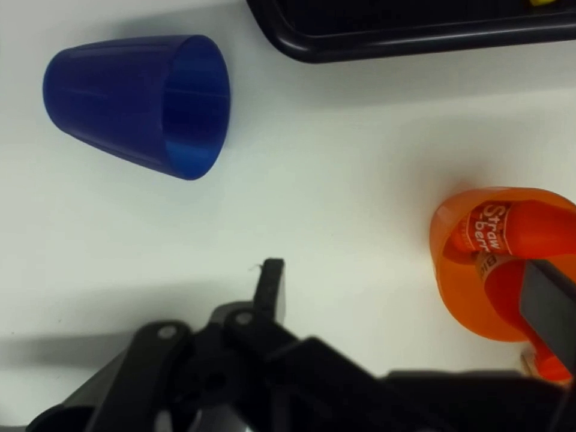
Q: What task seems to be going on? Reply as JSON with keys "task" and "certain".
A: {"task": "moving red bottle-like items into or out of an orange cup", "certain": false}
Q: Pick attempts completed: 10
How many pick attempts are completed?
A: 10 pick attempts have been completed.
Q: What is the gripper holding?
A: It doesn't seem to be holding anything, as its jaws look open with nothing clamped between them.
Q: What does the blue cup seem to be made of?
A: Smooth, shiny plastic
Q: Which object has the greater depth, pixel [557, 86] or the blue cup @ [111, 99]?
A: pixel [557, 86]
